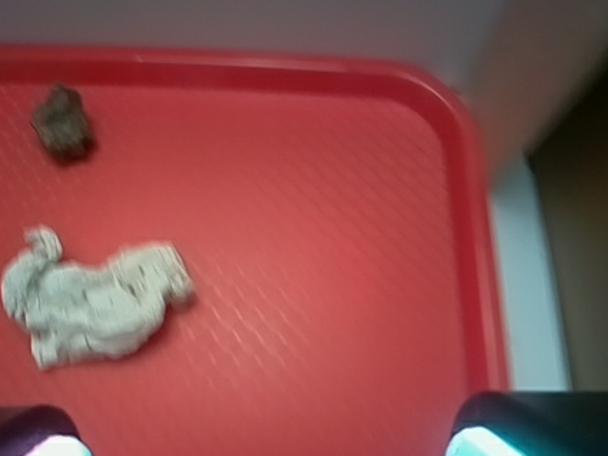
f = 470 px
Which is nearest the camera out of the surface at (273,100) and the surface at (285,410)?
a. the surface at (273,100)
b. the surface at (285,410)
b
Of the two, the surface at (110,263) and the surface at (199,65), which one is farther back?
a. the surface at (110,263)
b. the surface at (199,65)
b
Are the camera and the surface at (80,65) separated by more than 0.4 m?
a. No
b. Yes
a
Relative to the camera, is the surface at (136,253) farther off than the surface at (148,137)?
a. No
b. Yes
a
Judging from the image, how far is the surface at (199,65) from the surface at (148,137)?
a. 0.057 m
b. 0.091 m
a
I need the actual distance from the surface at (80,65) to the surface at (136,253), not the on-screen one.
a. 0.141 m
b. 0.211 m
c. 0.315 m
a
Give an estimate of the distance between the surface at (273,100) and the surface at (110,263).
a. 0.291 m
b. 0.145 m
b
